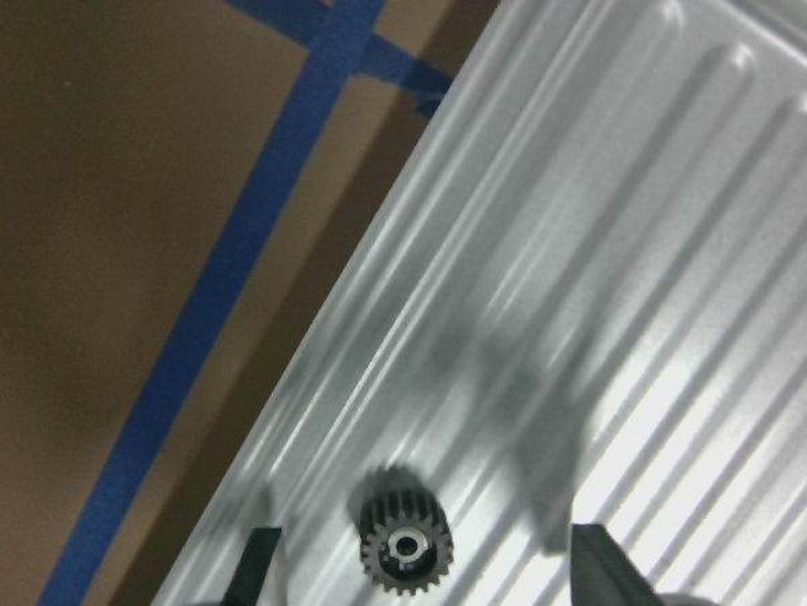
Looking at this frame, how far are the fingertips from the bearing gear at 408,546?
1.5 cm.
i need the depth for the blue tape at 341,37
13.6 cm.
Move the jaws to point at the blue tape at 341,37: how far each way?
Left: 2.0 cm, then up: 12.3 cm.
